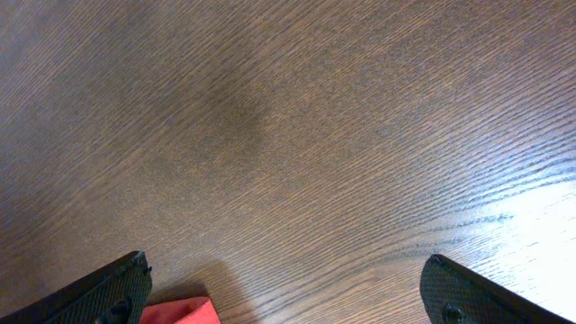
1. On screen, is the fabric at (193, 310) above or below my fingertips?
below
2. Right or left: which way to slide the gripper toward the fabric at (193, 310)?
left
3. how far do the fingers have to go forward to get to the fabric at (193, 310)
0.092 m
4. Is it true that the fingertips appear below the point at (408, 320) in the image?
no
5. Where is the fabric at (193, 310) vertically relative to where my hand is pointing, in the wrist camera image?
down: 0.138 m
